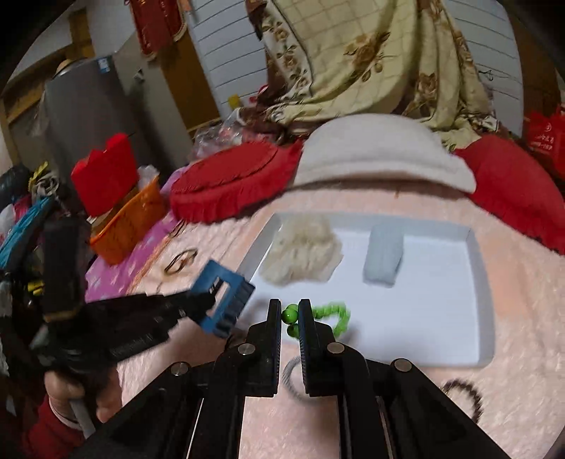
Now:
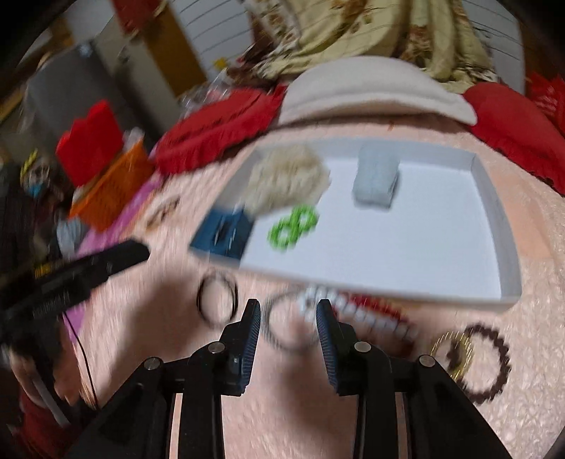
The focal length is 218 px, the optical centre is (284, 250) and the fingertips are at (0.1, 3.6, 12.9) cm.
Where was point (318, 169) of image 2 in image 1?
[333, 244]
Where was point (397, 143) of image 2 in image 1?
[404, 220]
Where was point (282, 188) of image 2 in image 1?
[302, 263]
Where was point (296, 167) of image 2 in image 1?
[314, 242]
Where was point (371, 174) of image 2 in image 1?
[380, 255]
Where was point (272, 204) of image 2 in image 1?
[292, 275]
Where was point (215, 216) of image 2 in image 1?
[238, 279]
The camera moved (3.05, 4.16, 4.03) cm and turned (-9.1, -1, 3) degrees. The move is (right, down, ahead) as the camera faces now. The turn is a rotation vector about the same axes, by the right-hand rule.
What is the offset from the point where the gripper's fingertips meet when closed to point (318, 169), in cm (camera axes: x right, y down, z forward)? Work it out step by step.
Match in image 1: (333, 244)
Lens distortion: too large to triangulate
Depth ~ 26.2 cm
Right of the camera ~ 4.4 cm
Down from the camera ~ -10.4 cm
Offset = (right, down, depth) - fingertips = (4.4, -10.4, 26.2) - (0.1, 3.6, 12.9) = (4.3, -14.0, 13.3) cm
Is that point where the fingertips would close? no
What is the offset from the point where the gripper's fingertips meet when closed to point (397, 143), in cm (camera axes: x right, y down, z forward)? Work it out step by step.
Match in image 1: (404, 220)
Lens distortion: too large to triangulate
Depth ~ 23.6 cm
Right of the camera ~ 15.1 cm
Down from the camera ~ -14.3 cm
Offset = (right, down, depth) - fingertips = (15.1, -14.3, 23.6) - (0.1, 3.6, 12.9) = (15.0, -17.9, 10.7) cm
Is that point where the fingertips would close? no
